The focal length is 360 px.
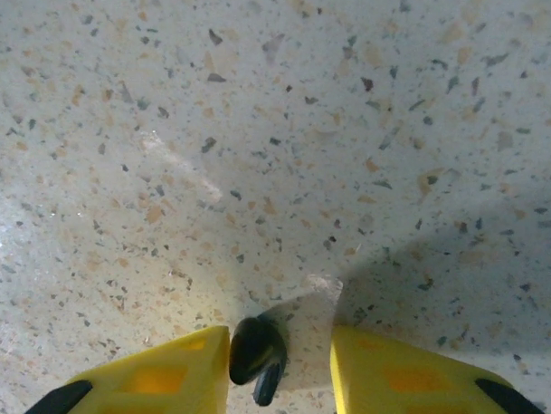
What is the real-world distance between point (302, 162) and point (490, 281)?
0.05m

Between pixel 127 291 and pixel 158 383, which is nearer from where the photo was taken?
pixel 158 383

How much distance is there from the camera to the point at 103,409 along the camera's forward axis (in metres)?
0.06

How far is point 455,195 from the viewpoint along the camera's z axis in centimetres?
7.2

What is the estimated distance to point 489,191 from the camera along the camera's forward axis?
7.0 centimetres

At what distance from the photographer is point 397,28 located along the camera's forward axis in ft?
0.20

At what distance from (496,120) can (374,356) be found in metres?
0.05

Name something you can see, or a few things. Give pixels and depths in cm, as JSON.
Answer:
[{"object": "black earbud", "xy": [255, 354], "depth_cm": 8.5}, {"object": "table", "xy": [273, 126], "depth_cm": 7.4}]

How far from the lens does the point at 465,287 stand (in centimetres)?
8.0

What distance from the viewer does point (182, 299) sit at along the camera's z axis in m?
0.10

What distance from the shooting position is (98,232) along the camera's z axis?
9.6 cm

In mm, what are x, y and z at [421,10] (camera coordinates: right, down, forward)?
(25, -34, 61)

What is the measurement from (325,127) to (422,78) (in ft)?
0.07

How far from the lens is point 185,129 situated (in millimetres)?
79

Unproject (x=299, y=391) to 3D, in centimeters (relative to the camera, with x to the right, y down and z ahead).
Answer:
(0.7, 5.5, 10.4)

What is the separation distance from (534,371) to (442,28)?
0.08 meters

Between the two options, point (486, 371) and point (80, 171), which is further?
point (80, 171)

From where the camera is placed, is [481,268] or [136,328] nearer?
[481,268]
